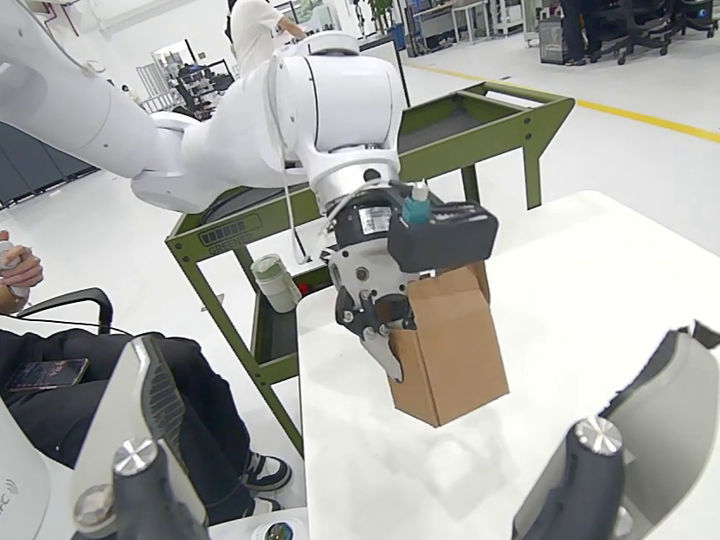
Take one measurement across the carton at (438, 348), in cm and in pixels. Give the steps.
Physical size ≈ 8.5 cm
Edges: (396, 357), (496, 336)
Size in the image = √((496 - 396)² + (357 - 336)²) = 102 px
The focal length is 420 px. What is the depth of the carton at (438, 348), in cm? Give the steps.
Depth = focal length × physical size / size in the image = 420 × 8.5 / 102 = 35.0 cm
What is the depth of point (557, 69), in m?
3.751
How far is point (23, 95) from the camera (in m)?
0.351
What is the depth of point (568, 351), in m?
0.497
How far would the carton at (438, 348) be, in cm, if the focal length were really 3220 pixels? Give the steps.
Depth = focal length × physical size / size in the image = 3220 × 8.5 / 102 = 268.3 cm
